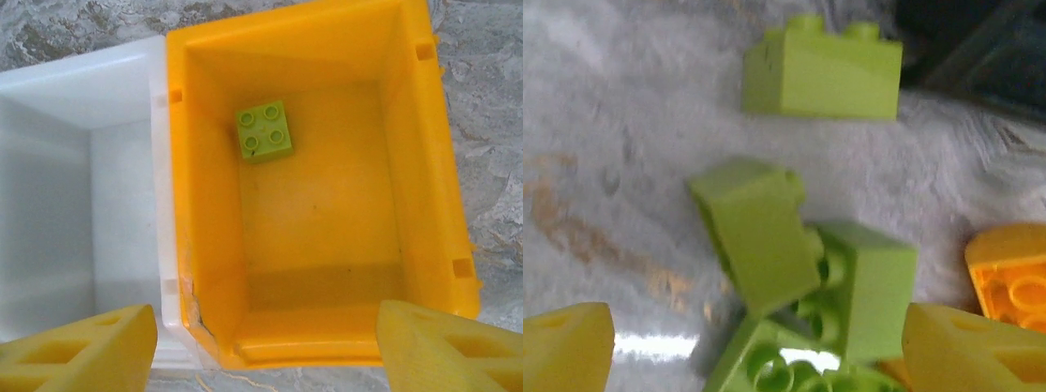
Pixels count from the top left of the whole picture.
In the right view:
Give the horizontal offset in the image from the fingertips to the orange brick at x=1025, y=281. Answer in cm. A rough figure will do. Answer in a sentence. The sideways correction needed to align the end effector with the orange brick at x=1025, y=281 is 9 cm to the right.
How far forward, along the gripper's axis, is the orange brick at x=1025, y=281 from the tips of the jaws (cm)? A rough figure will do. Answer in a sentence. Along the gripper's pointing direction, the orange brick at x=1025, y=281 lies ahead of the fingertips by 4 cm.
